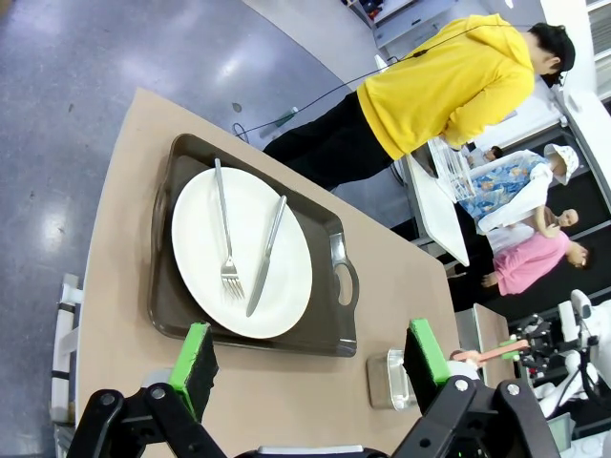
camera range to point (364, 328) (inches): 26.8
the tray located at (325, 239) camera depth (inches): 26.7
point (116, 381) range from camera (inches): 11.8
point (291, 419) distance from viewpoint (inches): 18.0
